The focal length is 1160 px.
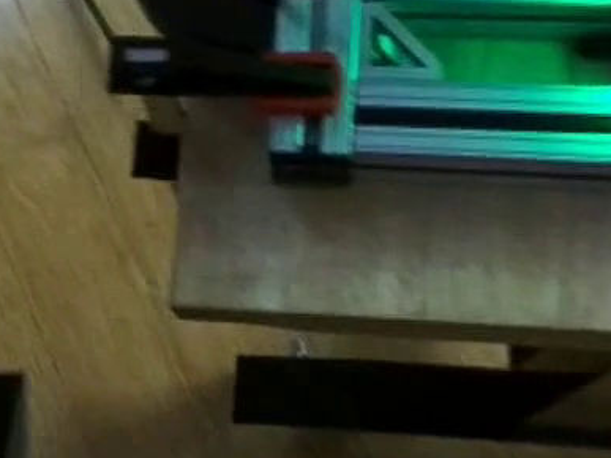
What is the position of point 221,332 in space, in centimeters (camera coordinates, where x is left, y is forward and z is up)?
(9.6, 130.8, -11.7)

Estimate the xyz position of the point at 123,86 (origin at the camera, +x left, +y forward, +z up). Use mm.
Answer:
(82, 518, 64)

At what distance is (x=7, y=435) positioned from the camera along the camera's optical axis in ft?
0.442

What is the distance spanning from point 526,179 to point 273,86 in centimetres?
13.0

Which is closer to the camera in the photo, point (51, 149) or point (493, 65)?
point (493, 65)

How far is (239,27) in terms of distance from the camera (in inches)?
21.50

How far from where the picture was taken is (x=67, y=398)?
128.8cm

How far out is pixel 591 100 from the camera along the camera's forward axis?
1.801ft

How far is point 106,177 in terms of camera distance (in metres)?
1.361

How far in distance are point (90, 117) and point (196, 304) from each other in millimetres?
872

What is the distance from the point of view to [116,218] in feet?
4.417

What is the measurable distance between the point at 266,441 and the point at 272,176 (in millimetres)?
759

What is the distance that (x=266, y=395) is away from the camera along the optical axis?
1.160 m

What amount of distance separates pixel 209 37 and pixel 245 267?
0.359 ft

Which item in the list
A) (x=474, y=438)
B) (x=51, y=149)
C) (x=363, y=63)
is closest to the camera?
(x=363, y=63)

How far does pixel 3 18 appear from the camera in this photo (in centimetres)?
141.8

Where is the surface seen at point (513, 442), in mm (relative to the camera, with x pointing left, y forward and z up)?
(-216, 1269, -228)

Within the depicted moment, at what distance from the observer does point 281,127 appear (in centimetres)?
53.6

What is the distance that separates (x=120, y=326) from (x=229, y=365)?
0.133 metres

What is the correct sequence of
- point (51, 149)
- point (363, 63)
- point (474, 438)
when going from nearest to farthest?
point (363, 63) < point (474, 438) < point (51, 149)

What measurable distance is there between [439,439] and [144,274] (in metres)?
0.375
